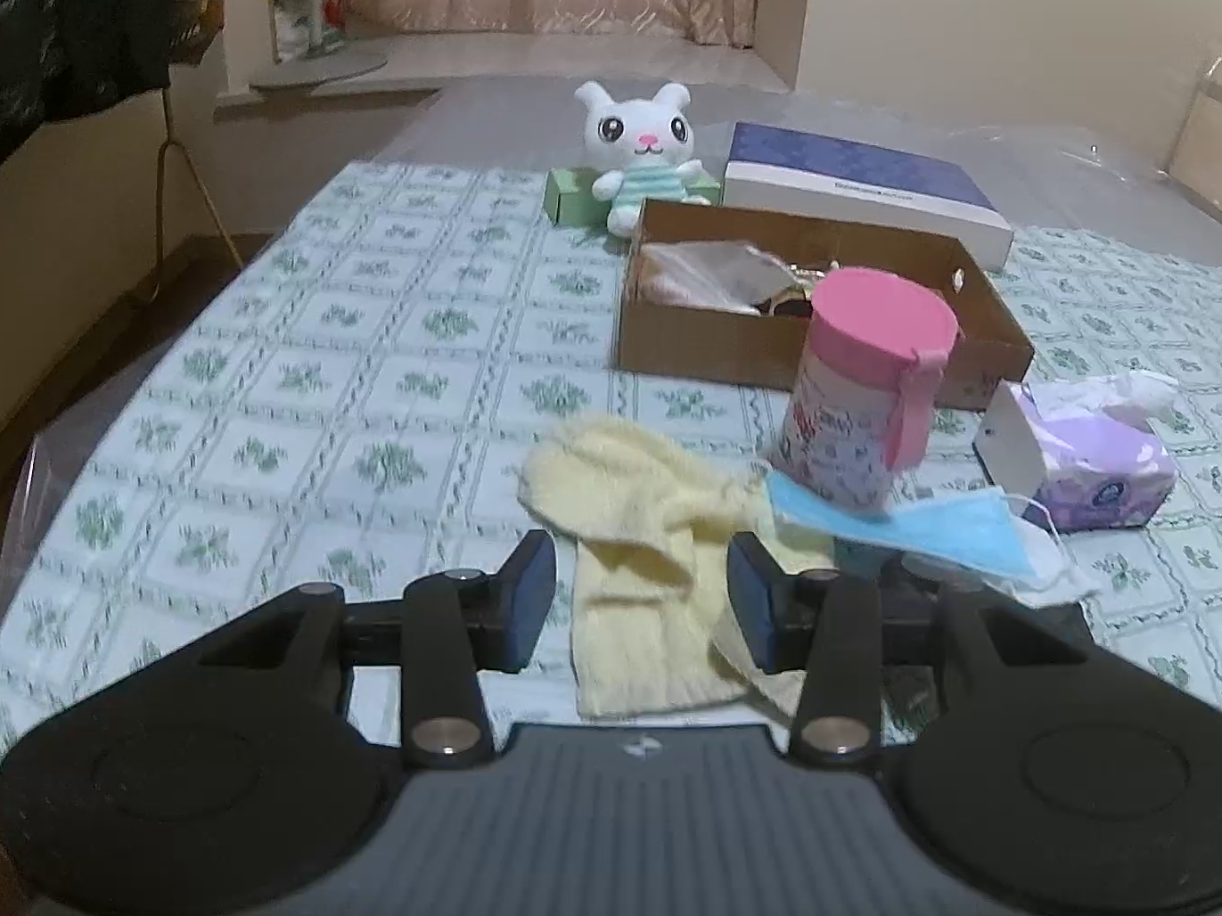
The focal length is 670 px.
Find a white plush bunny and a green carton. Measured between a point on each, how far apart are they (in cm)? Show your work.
White plush bunny: pixel (636, 143), depth ~ 66.2 cm
Green carton: pixel (571, 203), depth ~ 71.2 cm
Offset in the image plane ~ 8.9 cm
Depth offset = 71.2 - 66.2 = 5.0 cm
Distance = sqrt(offset in the image plane**2 + depth offset**2) = sqrt(8.9**2 + 5.0**2) = 10.2 cm
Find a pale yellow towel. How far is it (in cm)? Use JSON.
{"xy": [656, 637], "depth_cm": 33.0}
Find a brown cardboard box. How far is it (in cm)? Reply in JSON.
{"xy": [660, 339], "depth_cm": 49.7}
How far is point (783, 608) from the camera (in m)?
0.094
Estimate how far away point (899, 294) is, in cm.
38.7
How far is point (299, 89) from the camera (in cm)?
138.9
